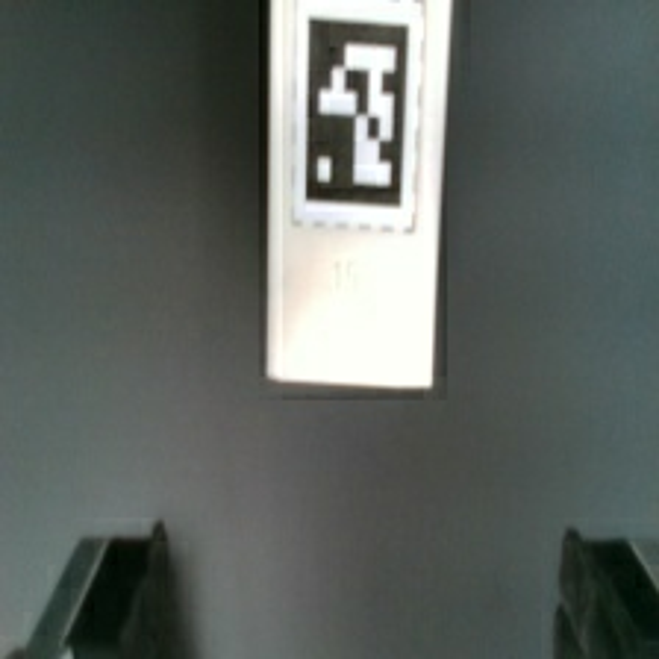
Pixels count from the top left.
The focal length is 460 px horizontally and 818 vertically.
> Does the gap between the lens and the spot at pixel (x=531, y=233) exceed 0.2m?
No.
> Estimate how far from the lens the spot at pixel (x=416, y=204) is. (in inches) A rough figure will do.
Close to 4in.
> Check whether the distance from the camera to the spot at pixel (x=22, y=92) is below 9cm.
No.
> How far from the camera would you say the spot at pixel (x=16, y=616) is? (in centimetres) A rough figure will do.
14cm or so.
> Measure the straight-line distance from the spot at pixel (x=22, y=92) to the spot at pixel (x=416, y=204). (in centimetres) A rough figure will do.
That's roughly 11cm.
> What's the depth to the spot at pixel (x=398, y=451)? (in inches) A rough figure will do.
Close to 5in.
